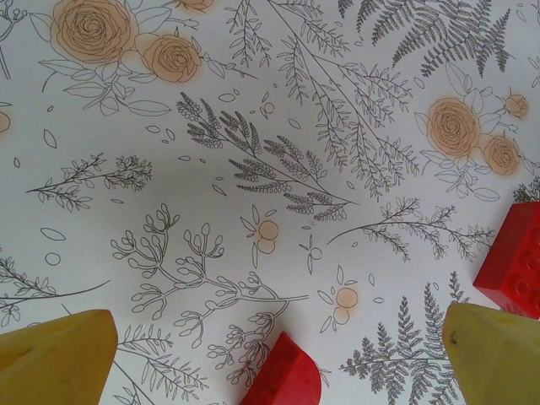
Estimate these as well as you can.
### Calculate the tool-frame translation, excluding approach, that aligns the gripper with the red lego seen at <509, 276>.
13.3 cm right and 4.7 cm down

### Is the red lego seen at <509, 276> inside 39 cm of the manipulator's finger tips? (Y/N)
Y

